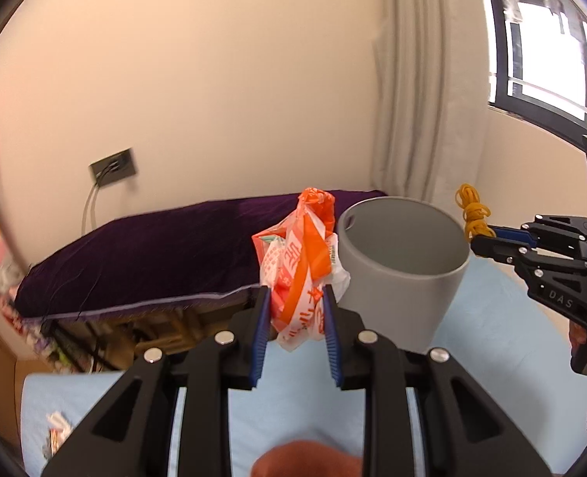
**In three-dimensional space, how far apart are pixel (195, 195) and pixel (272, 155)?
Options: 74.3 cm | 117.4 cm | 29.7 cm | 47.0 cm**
29.7 cm

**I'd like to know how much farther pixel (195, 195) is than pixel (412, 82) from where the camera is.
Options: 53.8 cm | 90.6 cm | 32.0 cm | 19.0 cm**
19.0 cm

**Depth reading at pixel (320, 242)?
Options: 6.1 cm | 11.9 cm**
11.9 cm

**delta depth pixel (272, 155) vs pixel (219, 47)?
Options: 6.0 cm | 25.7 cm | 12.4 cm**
25.7 cm

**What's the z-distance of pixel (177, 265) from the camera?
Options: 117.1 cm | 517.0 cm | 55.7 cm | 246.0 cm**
55.7 cm

